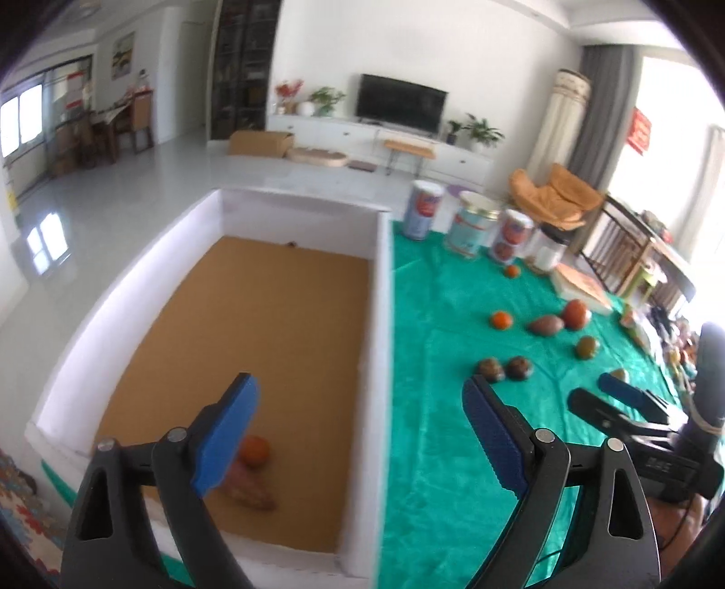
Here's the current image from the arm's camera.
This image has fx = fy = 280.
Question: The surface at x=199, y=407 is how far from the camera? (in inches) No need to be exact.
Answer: Approx. 10 in.

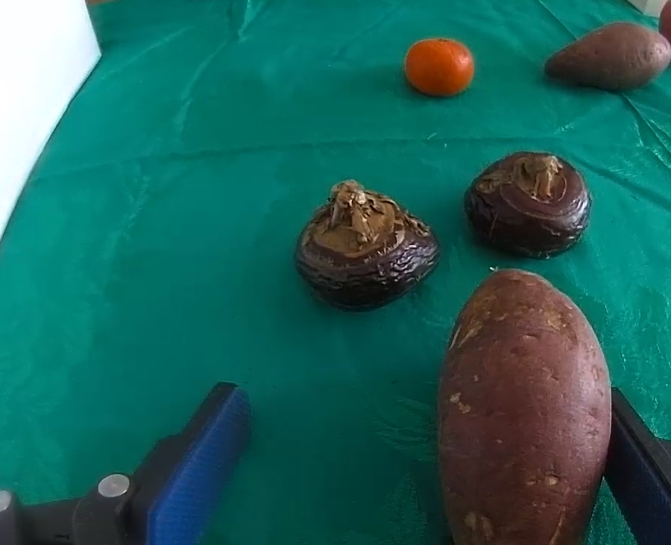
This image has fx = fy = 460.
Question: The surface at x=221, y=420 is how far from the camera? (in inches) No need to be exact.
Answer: Approx. 4 in.

